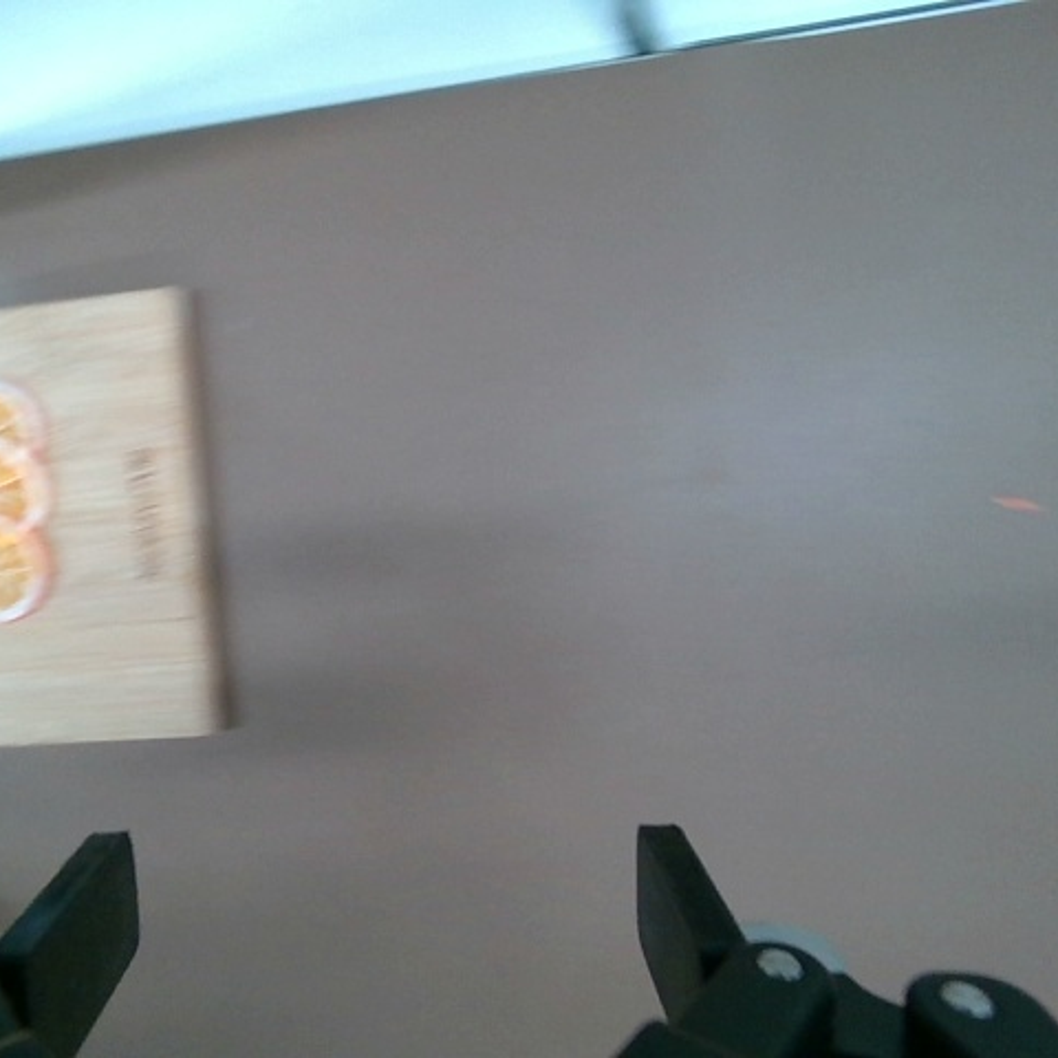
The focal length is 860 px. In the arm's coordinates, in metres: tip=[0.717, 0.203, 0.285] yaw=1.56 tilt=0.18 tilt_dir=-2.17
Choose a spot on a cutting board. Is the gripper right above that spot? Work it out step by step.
Cutting board: pixel (113, 660)
Spot straight below the gripper: (501, 636)
Offset right in the image: about -0.207 m
Offset up in the image: about -0.012 m
Image right, in the arm's axes = (cos(yaw), sin(yaw)) = (cos(1.56), sin(1.56)) = (0.011, 1.000)
Image up, in the arm's axes = (-sin(yaw), cos(yaw)) = (-1.000, 0.011)
Move = offset right * image right + offset up * image up = -0.207 * (0.011, 1.000) + (-0.012) * (-1.000, 0.011) = (0.010, -0.207) m
Target = tip + move = (0.717, 0.203) + (0.010, -0.207) = (0.727, -0.004) m
Distance to move = sqrt(0.010^2 + (-0.207)^2) = 0.207 m
Lined up (within 0.02 m)? 0.207 >= 0.02, so no
